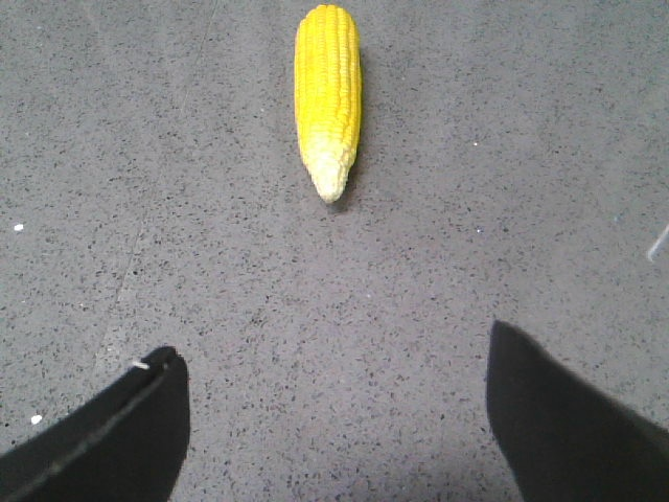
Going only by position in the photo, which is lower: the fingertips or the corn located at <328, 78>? the fingertips
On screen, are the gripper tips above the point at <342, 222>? no
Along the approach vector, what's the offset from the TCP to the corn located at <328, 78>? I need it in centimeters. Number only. 27.5
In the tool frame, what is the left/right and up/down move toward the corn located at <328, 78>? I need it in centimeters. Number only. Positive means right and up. [-0.7, 4.9]
